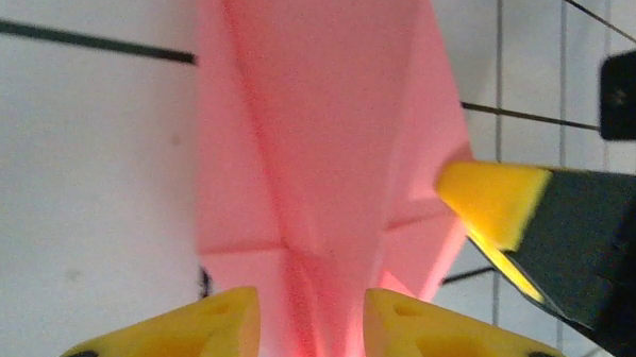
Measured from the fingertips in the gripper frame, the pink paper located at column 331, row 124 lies 0 inches right, 1 inch up and 3 inches forward.
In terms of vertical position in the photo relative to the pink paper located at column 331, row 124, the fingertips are further down.
